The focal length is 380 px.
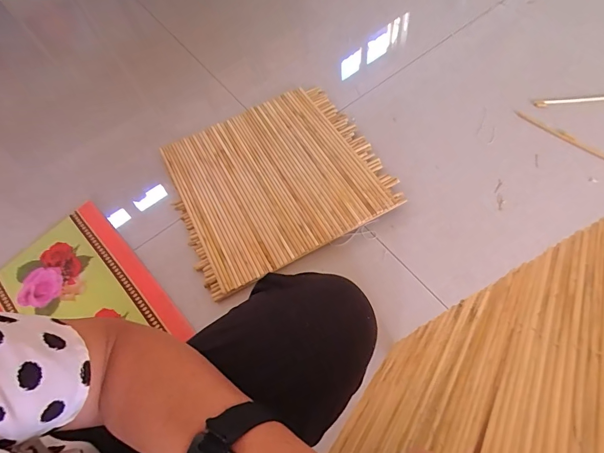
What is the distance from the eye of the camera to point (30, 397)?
9.26 inches

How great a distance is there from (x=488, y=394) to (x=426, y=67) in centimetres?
92.6

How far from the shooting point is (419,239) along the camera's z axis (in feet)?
2.729

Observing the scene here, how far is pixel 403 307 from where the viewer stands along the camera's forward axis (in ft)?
2.471

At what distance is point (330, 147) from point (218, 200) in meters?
0.310

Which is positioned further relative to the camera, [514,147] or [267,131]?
[267,131]

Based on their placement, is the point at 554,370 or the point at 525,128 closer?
the point at 554,370

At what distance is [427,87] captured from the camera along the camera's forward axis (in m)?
1.006

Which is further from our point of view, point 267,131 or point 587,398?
point 267,131

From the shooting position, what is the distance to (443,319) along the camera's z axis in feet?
1.868

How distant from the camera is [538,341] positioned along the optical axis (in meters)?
0.335

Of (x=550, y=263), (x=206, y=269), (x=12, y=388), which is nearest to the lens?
(x=12, y=388)

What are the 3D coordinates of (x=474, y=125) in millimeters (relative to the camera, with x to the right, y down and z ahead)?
(432, -253, 941)

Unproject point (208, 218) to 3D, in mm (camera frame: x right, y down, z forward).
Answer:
(-222, -20, 891)

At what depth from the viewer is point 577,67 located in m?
1.035

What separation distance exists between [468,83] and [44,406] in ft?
3.638

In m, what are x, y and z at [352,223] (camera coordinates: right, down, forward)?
(0.111, -0.007, 0.821)

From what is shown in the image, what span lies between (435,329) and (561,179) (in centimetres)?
53.9

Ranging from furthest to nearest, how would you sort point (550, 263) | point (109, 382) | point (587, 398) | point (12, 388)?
point (550, 263) → point (109, 382) → point (587, 398) → point (12, 388)

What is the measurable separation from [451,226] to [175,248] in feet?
2.073

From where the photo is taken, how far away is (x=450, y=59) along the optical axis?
107.5 cm

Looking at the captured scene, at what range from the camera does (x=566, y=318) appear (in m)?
0.324

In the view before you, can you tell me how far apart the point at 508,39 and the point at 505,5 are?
18.7 cm
